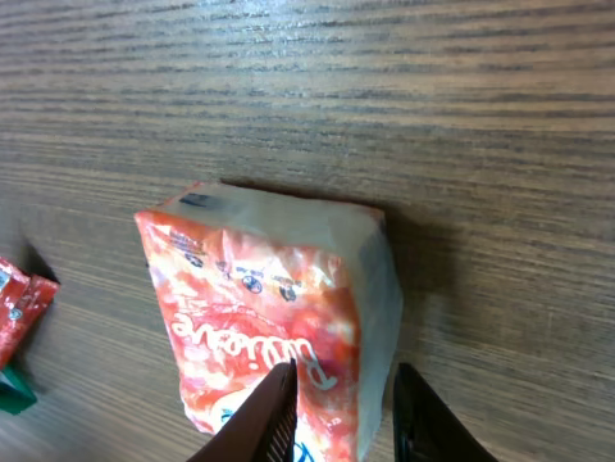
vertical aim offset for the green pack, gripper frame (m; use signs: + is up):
-0.120
